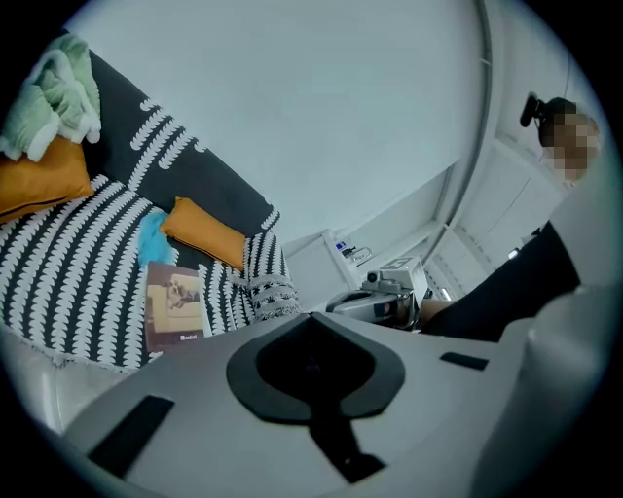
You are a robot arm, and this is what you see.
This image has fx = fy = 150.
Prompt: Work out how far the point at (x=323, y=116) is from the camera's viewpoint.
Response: 52.4 cm.

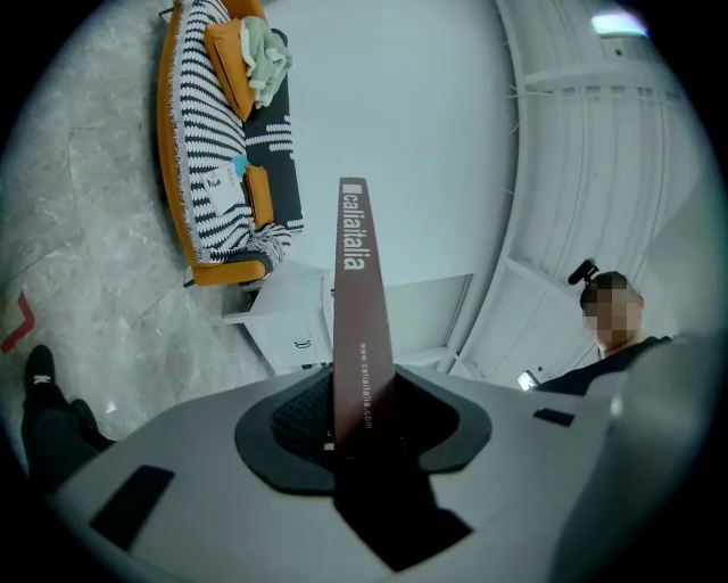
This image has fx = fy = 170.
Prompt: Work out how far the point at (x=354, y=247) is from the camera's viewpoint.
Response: 12.7 cm.

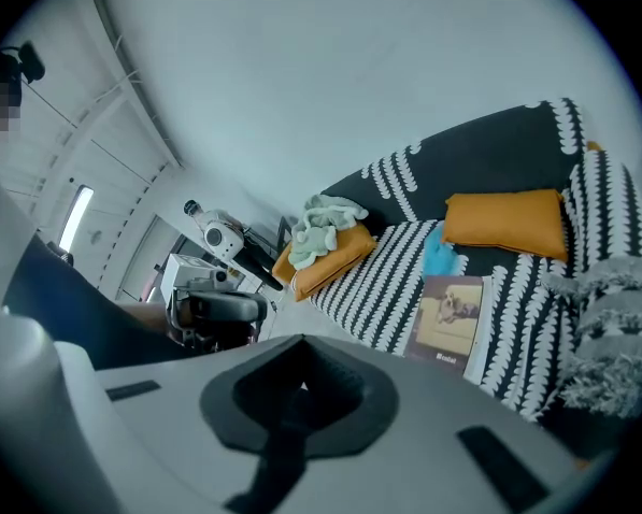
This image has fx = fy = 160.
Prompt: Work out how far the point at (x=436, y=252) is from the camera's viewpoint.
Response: 49.5 cm.

